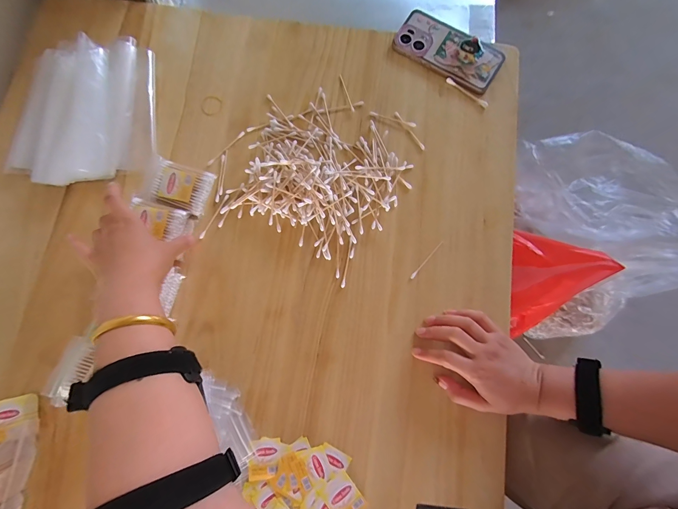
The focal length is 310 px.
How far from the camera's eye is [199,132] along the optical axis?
0.460 m

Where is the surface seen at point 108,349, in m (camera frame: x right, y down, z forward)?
(-0.190, 0.079, 0.255)

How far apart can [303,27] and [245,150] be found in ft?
0.740

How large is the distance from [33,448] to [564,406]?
615 mm

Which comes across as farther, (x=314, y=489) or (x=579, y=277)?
(x=579, y=277)

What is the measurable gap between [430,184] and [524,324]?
16.00 inches

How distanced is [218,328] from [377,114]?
1.249 feet

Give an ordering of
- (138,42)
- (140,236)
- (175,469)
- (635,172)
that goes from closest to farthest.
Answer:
(175,469), (140,236), (138,42), (635,172)

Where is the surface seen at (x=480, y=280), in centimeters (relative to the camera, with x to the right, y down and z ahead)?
(19.3, 3.6, 42.2)

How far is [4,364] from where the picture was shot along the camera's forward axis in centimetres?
39.9

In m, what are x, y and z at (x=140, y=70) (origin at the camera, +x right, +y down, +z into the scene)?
(-0.293, -0.271, 0.457)

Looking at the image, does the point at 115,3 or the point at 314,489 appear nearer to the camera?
the point at 314,489

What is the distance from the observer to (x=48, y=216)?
42.8 cm

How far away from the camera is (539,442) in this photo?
0.382 metres

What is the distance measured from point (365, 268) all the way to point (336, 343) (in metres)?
0.107

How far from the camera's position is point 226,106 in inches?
18.46

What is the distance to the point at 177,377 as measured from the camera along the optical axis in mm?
247

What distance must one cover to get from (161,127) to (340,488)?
1.784ft

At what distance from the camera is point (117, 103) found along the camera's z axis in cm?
44.4

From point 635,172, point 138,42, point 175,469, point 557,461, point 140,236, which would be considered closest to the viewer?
point 175,469

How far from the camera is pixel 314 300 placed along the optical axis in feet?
1.366

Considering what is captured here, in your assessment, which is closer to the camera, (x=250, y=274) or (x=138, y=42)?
(x=250, y=274)

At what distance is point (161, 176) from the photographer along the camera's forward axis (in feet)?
1.345
